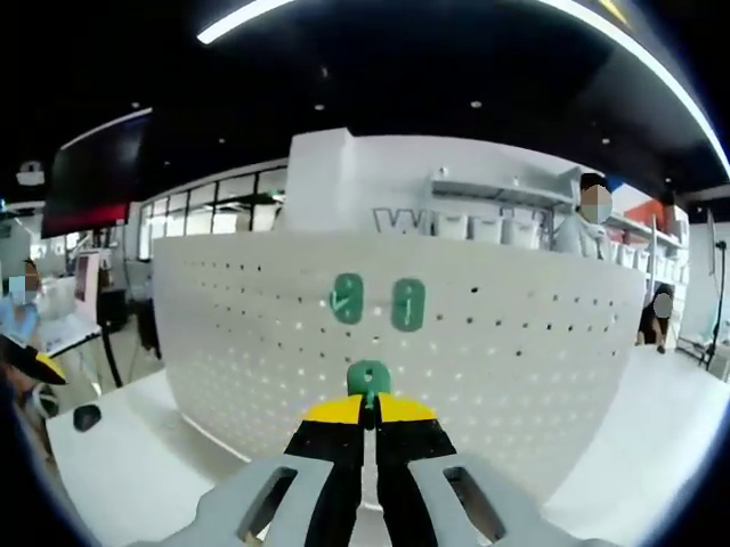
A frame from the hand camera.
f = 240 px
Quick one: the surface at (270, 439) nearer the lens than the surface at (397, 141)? yes
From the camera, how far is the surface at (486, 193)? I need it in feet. about 6.8 ft
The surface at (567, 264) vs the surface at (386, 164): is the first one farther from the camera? no
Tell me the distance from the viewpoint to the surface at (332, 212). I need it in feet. about 8.5 ft
